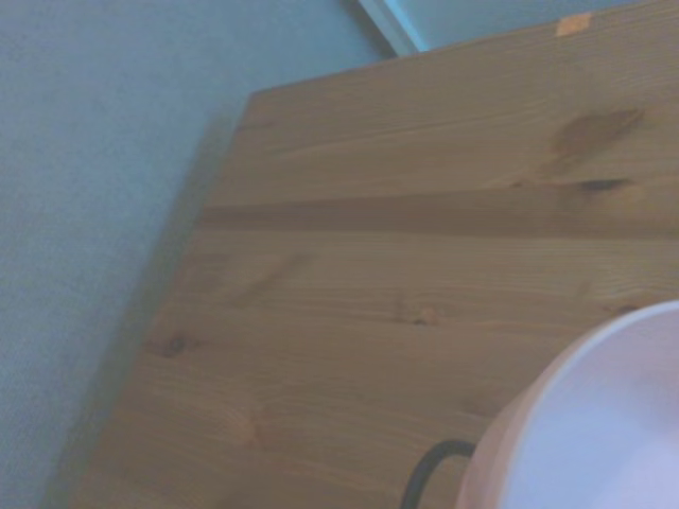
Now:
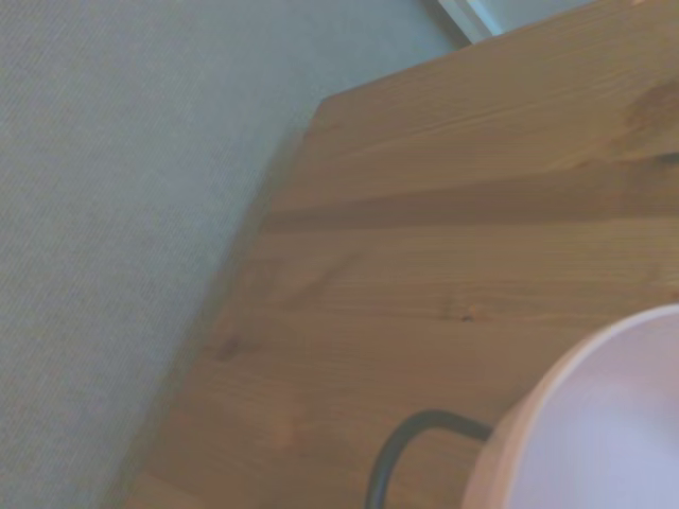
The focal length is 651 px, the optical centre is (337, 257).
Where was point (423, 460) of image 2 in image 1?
[386, 451]
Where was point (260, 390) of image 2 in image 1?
[212, 385]
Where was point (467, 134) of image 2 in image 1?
[406, 143]
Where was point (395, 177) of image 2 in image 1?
[336, 180]
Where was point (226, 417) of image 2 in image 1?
[177, 411]
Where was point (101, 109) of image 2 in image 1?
[25, 98]
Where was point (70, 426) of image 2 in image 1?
[4, 425]
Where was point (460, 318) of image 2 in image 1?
[412, 321]
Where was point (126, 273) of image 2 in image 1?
[56, 267]
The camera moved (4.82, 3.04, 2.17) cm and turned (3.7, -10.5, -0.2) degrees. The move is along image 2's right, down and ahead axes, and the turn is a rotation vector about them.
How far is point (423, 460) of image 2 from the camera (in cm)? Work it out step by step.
Match in image 1: (386, 451)
Lens distortion: small
Corrected for the turn = (386, 451) rotated by (-3.7, 10.5, 0.2) degrees = (511, 505)
Parallax in x = 511 − 423 = 88 px
Pixels from centre = 511 − 337 = 174 px
Depth = (focal length × move right − pixels from centre × move ahead) / parallax = (651 × 4.82 − 174 × 2.17) / 88 = (3137.82 − 377.58) / 88 = 2760.24 / 88 = 31.4 cm
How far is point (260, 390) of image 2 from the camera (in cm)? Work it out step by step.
Match in image 1: (212, 385)
Lens distortion: small
Corrected for the turn = (212, 385) rotated by (-3.7, 10.5, 0.2) degrees = (331, 426)
Parallax in x = 331 − 260 = 71 px
Pixels from centre = 331 − 337 = -6 px
Depth = (focal length × move right − pixels from centre × move ahead) / parallax = (651 × 4.82 − (-6) × 2.17) / 71 = (3137.82 − (-13.02)) / 71 = 3150.84 / 71 = 44.4 cm
